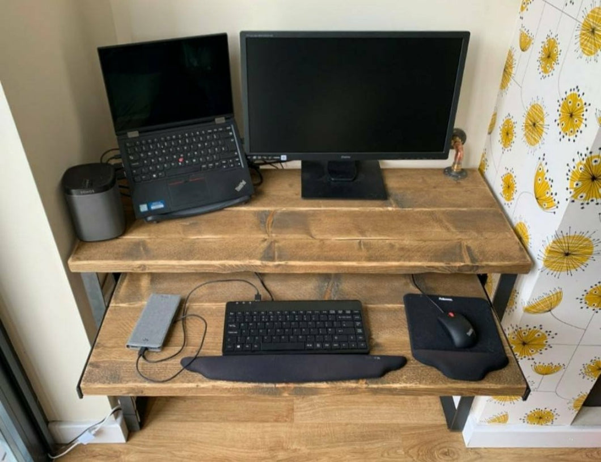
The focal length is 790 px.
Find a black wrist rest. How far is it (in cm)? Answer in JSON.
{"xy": [292, 368], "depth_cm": 166.7}
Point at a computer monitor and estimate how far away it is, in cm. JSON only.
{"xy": [348, 103], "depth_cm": 188.1}
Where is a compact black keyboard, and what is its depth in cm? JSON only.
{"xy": [293, 327], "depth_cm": 174.8}
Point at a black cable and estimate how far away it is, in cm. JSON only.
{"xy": [185, 328], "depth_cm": 176.6}
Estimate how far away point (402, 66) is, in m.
1.835
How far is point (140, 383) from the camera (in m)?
1.643
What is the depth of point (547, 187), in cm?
173.6
